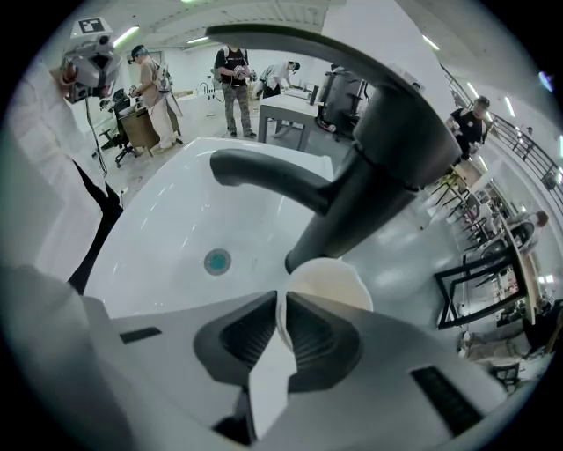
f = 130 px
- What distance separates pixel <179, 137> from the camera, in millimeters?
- 1687 mm
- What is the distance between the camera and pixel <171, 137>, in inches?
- 59.9 in
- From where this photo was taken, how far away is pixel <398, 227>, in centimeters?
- 95.8 cm
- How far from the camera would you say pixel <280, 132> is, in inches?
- 46.1 in
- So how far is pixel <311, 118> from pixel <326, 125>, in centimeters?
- 150.0 cm
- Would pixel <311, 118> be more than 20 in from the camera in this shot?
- yes
